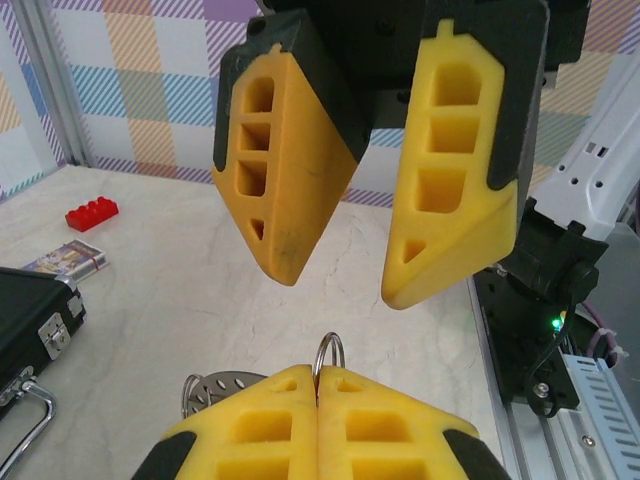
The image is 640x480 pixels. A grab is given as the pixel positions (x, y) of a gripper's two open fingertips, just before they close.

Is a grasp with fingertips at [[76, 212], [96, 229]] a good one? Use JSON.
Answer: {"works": true}

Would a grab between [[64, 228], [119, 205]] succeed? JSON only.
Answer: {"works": true}

